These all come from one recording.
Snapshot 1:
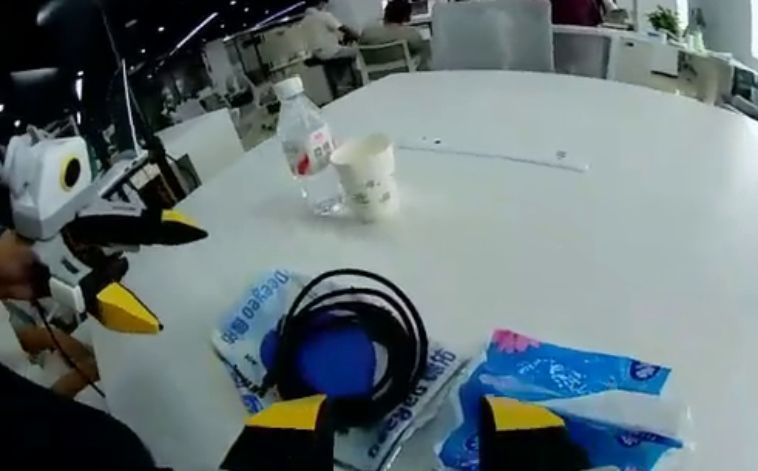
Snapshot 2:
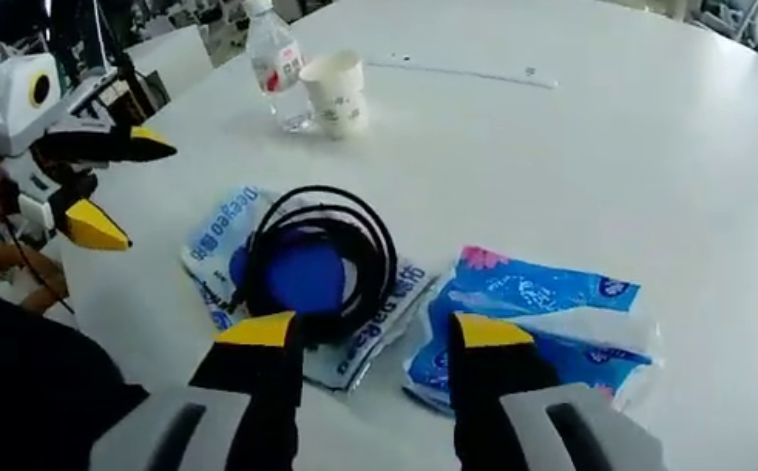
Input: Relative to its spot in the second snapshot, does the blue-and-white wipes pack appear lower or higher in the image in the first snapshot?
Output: Lower.
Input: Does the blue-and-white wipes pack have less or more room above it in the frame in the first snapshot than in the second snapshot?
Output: More.
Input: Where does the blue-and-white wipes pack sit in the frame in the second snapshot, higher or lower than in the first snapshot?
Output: Higher.
